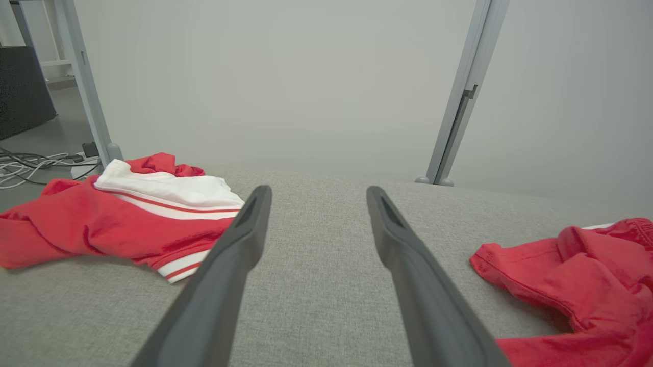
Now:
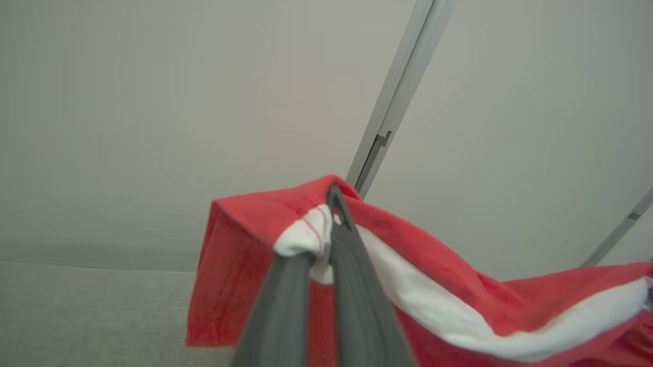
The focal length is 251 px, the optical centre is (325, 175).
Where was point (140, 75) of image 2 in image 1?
[294, 72]
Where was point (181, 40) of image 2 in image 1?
[316, 45]
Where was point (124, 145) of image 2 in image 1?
[286, 119]
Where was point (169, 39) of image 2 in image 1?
[309, 46]
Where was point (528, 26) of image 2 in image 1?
out of view
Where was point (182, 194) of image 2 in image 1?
[319, 149]
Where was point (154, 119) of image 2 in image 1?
[302, 99]
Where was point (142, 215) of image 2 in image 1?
[295, 166]
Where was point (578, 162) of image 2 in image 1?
out of view
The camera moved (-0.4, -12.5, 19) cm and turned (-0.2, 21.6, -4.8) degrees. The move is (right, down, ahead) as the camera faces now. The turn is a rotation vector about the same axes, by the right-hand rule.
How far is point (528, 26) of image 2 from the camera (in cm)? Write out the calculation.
In image 1: out of view, so can't triangulate
Depth by eye ≈ 44.2 cm
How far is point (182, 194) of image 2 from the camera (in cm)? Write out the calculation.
In image 1: (319, 149)
Lens distortion: small
With the camera's turn undone = (319, 149) rotated by (0.2, -21.6, 4.8) degrees = (221, 141)
Parallax in y = 141 − 194 = -53 px
Pixels from centre = 141 − 175 = -34 px
Depth = (focal length × move down − pixels from centre × move ahead) / parallax = (251 × (-12.5) − (-34) × 19) / (-53) = (-3137.5 − (-646)) / (-53) = -2491.5 / (-53) = 47.0 cm
